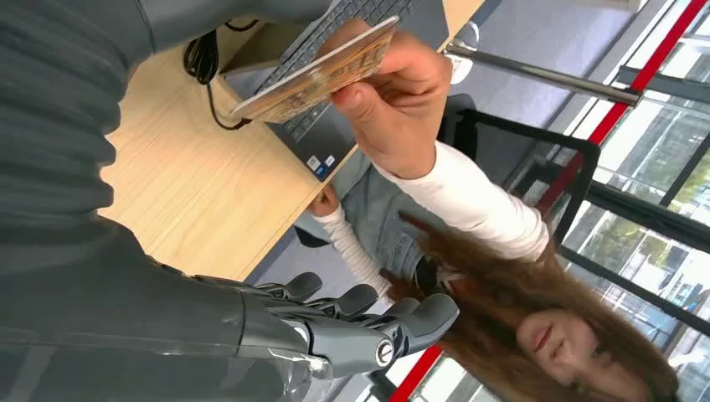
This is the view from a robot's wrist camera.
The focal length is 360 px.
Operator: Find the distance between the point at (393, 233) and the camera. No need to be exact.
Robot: Around 83 centimeters
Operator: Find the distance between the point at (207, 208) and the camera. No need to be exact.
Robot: Around 50 centimeters
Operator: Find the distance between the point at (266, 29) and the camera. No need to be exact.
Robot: Around 39 centimeters
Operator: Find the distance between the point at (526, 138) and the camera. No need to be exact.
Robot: Around 98 centimeters
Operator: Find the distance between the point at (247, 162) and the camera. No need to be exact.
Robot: Around 51 centimeters
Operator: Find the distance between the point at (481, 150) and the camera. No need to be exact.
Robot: Around 102 centimeters
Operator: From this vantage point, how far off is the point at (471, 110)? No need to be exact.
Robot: Around 104 centimeters
